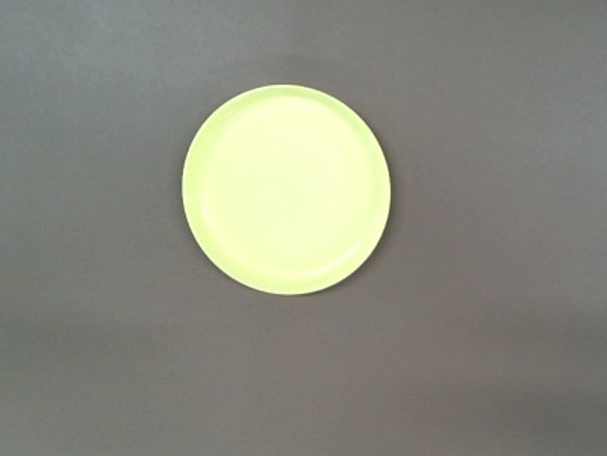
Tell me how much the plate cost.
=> I can't tell the plate's price from the photo.
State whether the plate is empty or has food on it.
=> It is empty.
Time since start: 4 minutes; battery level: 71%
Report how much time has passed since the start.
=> 4 minutes have passed since the start.
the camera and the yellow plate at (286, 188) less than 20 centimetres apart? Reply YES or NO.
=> NO
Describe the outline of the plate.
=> The plate is round.
